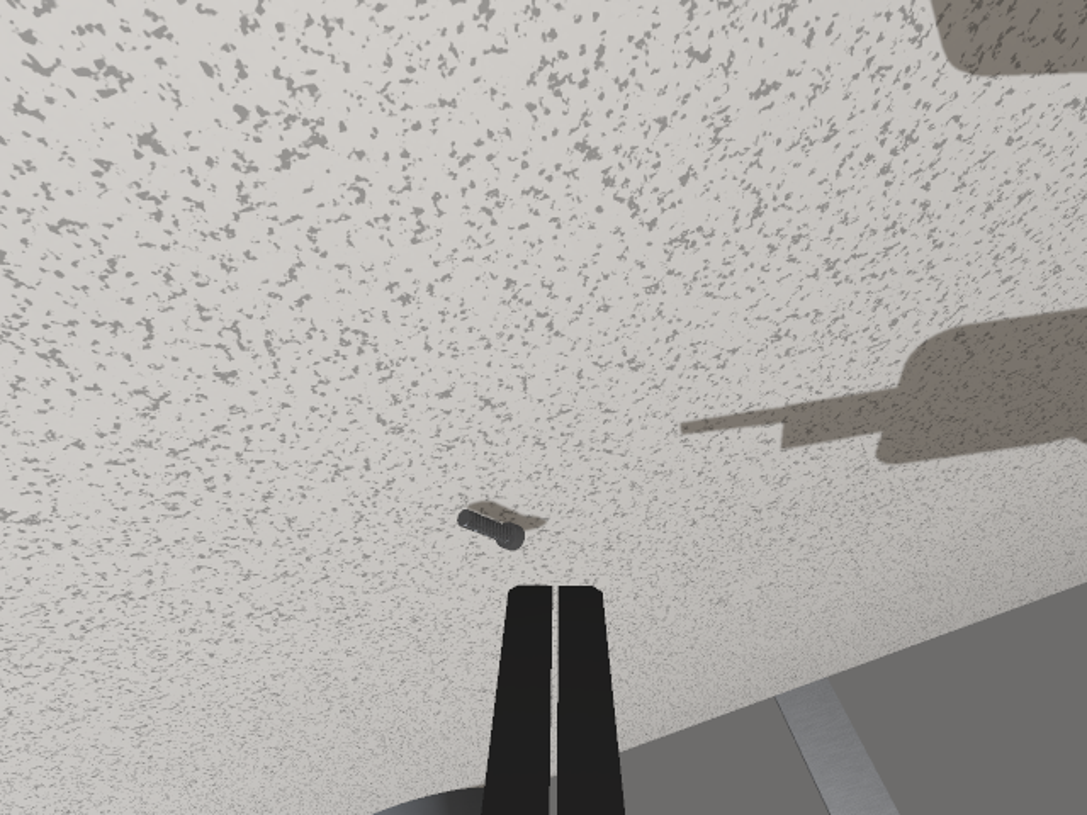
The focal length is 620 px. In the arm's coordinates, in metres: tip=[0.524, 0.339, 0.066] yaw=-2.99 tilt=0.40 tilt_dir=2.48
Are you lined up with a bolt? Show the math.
Bolt: pixel (493, 528)
Spot straight below the gripper: (505, 420)
Offset right in the image ≈ -0.006 m
Offset up in the image ≈ -0.031 m
Image right, in the arm's axes = (cos(yaw), sin(yaw)) = (cos(-2.99), sin(-2.99)) = (-0.989, -0.151)
Image up, in the arm's axes = (-sin(yaw), cos(yaw)) = (0.151, -0.989)
Move = offset right × image right + offset up × image up = -0.006 × (-0.989, -0.151) + (-0.031) × (0.151, -0.989) = (0.001, 0.032) m
New position = tip + move = (0.524, 0.339) + (0.001, 0.032) = (0.525, 0.371) m
Length of the move = √(0.001² + 0.032²) = 0.032 m
Lined up (within 0.02 m)? 0.032 ≥ 0.02, so no
